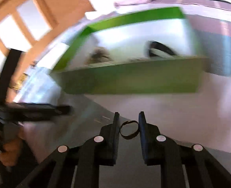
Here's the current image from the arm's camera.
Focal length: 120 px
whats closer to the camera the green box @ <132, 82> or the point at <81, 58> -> green box @ <132, 82>
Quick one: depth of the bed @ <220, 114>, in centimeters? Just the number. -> 12.3
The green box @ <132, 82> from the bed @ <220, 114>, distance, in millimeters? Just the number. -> 144
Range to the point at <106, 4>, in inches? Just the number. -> 19.8
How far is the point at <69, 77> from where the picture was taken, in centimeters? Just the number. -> 21.4
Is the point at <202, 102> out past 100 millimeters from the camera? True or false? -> True
